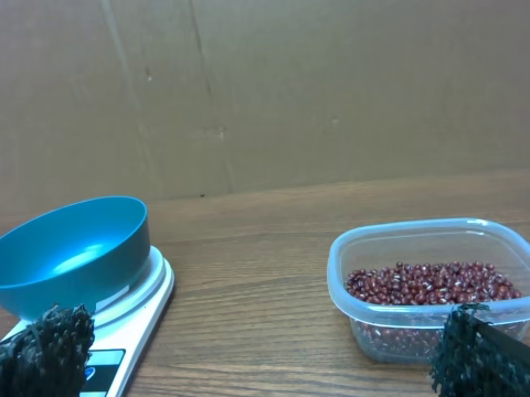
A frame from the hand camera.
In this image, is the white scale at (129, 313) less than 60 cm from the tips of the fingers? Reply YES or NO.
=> YES
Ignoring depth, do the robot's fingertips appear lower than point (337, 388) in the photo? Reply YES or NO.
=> NO
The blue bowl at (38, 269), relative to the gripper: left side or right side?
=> left
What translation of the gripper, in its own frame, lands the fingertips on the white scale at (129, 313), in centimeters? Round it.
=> 14 cm to the left, 18 cm down, 20 cm forward
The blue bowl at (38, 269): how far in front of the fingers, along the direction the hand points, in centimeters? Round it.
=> roughly 26 cm
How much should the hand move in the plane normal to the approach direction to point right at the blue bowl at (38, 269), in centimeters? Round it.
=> 27 cm to the left, 17 cm down
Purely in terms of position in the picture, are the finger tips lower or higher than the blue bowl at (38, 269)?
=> lower
